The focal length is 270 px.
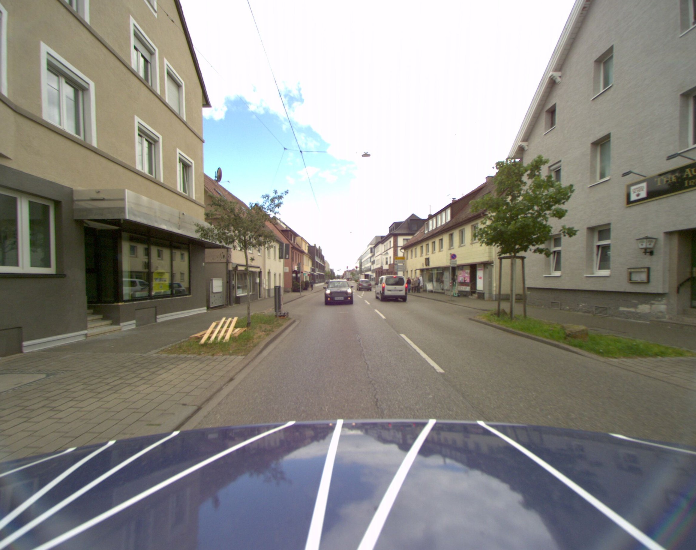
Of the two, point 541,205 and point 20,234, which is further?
point 541,205

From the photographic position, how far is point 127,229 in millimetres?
7109

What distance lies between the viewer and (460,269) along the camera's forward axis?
22.5 metres

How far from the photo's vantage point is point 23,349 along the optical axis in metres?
5.23

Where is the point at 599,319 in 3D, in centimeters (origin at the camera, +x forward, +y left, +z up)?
(993, -892, -160)

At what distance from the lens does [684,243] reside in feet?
26.3

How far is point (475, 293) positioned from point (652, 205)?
12.5 metres

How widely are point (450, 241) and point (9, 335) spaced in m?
25.2

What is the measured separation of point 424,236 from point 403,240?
55.7 feet

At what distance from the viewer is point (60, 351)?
5.89 m

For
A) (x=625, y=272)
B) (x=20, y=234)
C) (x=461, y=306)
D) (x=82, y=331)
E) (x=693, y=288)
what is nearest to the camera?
(x=20, y=234)

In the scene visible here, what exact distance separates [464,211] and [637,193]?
587 inches

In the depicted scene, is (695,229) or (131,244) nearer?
(695,229)

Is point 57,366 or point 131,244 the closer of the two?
point 57,366

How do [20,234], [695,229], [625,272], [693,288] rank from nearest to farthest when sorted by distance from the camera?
[20,234]
[695,229]
[693,288]
[625,272]

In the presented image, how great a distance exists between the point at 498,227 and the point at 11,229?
11.9m

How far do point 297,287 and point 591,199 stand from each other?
27986 mm

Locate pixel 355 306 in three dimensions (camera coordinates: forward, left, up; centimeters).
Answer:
(1577, -41, -183)

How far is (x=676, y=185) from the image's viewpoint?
799cm

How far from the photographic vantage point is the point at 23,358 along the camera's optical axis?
206 inches

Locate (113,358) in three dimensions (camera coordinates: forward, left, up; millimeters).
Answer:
(5515, 4913, -1752)

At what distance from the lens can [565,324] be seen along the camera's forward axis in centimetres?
915

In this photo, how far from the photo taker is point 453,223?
23128 millimetres
